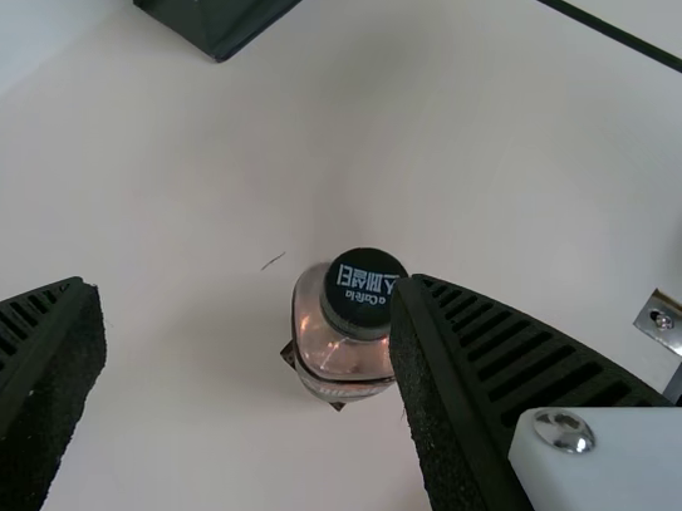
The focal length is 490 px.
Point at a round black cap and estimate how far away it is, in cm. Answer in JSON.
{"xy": [359, 279], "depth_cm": 21.5}
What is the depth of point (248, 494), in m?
0.33
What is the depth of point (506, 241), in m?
0.40
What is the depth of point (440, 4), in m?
0.51
